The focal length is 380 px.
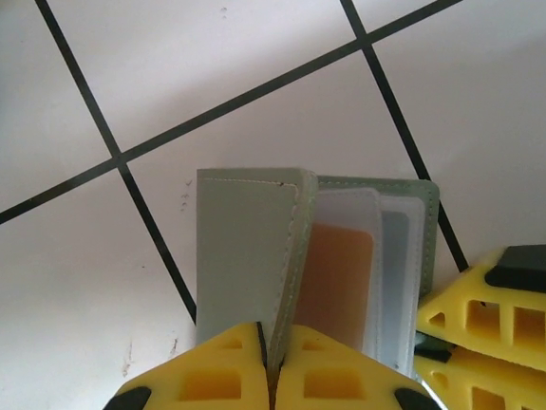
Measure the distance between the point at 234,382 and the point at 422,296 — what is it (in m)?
0.095

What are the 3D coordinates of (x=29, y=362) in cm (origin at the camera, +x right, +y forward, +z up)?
(-9.7, 14.6, -6.2)

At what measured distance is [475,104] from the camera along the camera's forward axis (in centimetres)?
13.6

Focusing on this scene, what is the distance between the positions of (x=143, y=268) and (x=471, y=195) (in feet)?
0.412

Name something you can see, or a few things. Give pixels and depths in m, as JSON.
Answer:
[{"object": "orange card", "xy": [337, 277], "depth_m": 0.117}, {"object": "grey-green card holder", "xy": [251, 255], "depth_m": 0.092}]

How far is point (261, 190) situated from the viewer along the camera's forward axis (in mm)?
87

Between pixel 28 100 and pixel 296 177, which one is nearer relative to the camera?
pixel 296 177

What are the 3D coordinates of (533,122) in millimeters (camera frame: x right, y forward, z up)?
(94, 137, 30)

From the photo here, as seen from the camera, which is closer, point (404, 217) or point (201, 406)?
point (201, 406)

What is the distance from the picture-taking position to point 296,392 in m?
0.063

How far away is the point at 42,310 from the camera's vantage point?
0.473 ft

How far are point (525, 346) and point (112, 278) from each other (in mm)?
136

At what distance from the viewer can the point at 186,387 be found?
2.64 inches

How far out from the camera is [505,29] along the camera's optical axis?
0.441 feet

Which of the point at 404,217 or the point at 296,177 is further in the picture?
the point at 404,217

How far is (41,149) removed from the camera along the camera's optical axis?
0.139 meters

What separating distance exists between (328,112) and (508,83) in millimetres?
66

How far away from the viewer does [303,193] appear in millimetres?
72
